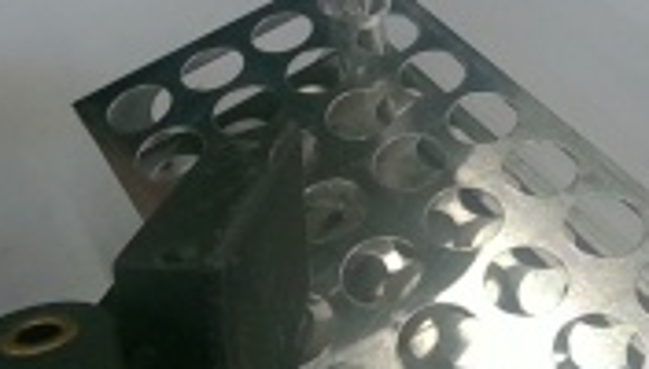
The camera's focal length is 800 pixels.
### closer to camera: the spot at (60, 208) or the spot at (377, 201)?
The spot at (377, 201).

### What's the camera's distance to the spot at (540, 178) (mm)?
189 mm.

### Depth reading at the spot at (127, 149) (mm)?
228 mm.

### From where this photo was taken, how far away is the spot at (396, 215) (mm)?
192 mm.

